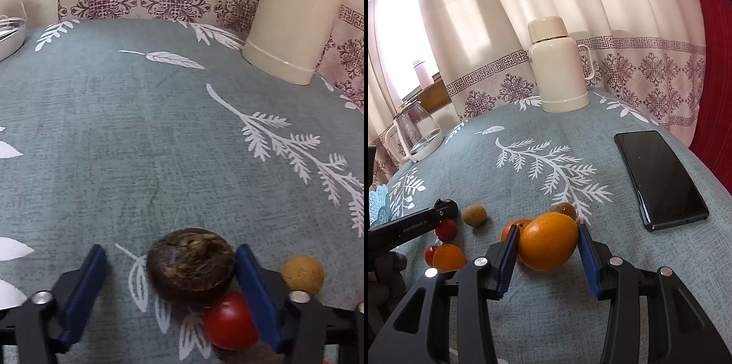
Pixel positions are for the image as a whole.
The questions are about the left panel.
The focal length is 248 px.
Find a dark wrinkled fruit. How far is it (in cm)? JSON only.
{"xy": [191, 263], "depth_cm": 10.3}
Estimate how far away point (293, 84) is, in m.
0.309
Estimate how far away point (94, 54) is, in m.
0.272
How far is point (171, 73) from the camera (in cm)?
25.4
